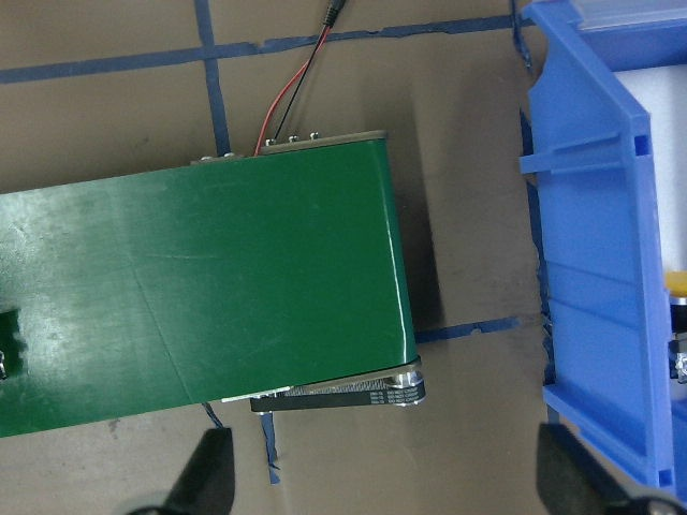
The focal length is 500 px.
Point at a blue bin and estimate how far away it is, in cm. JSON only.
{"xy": [590, 161], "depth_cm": 29.6}
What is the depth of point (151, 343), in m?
0.313
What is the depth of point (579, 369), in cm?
36.9
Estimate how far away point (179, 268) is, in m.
0.310
